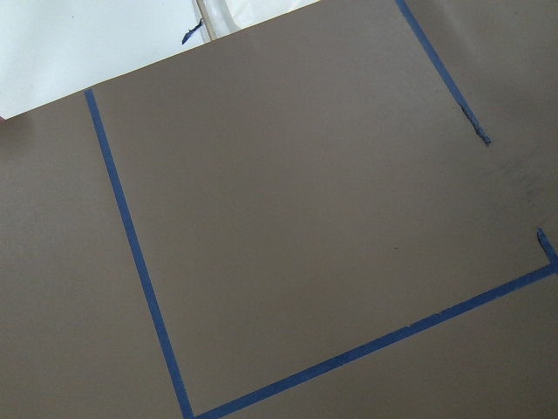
pixel (439, 196) depth estimate:
44.0 cm
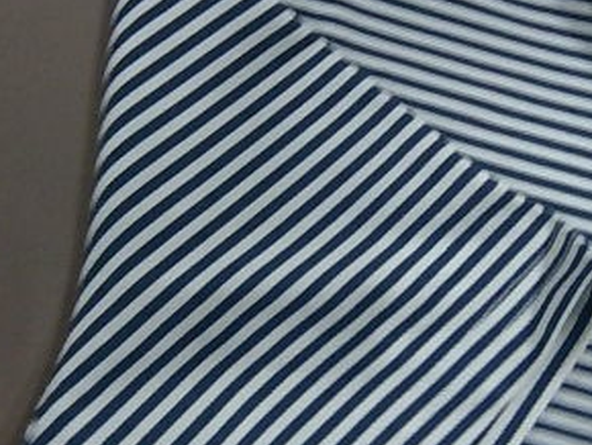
pixel (125, 131) depth estimate:
26.3 cm
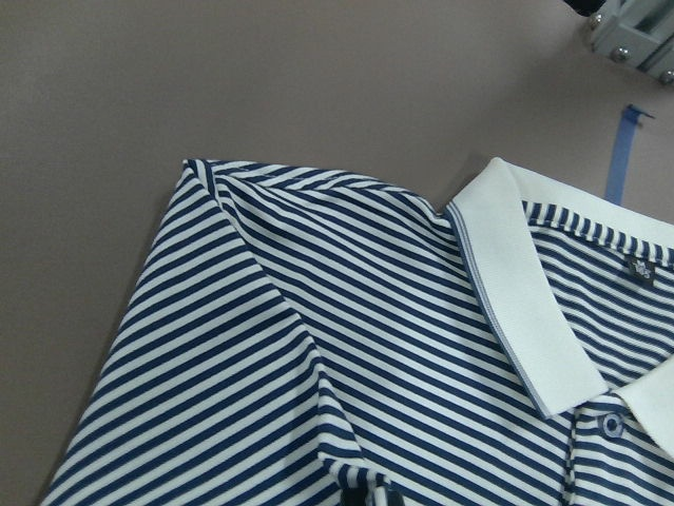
pixel (354, 490) depth estimate:
17.6 cm
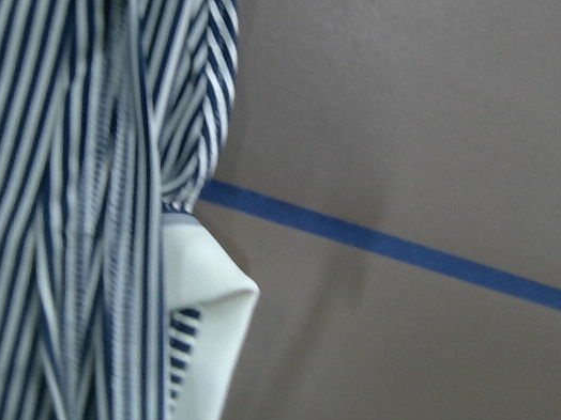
pixel (318, 81) depth estimate:
20.8 cm
